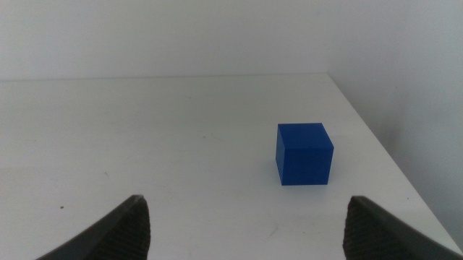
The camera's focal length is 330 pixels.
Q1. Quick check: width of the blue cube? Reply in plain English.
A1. Around 64 mm, I'd say.

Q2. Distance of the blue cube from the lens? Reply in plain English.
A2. It's about 344 mm away.

